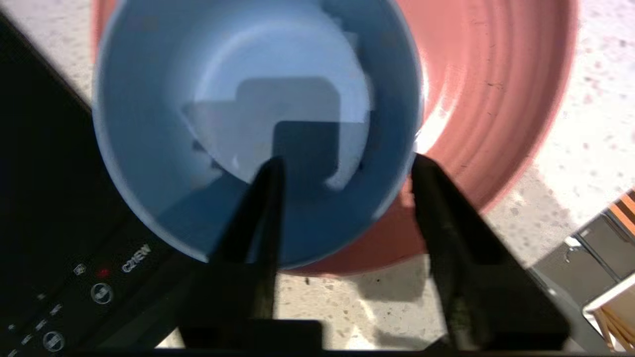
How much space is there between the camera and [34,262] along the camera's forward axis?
0.599 feet

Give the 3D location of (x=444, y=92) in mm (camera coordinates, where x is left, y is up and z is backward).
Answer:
(-60, 42, -152)

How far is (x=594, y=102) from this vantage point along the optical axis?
14.6cm

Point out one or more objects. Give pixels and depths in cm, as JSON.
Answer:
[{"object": "black hob", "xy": [49, 198], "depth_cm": 18.0}, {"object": "blue bowl", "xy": [247, 124], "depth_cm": 16.1}, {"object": "pink plate", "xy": [495, 98], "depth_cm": 14.0}]

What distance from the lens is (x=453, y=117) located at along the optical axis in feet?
0.494

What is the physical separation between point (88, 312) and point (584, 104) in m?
0.274

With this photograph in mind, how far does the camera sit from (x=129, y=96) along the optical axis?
0.130 metres

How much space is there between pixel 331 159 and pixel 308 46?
0.180ft

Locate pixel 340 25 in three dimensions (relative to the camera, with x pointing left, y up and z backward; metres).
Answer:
(-0.010, 0.072, -0.147)

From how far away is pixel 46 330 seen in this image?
18.1 centimetres

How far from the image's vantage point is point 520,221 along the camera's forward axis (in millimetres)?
156

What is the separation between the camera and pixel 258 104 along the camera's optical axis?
0.523 feet

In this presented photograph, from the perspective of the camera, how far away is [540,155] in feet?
0.499

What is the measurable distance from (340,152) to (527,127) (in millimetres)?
79
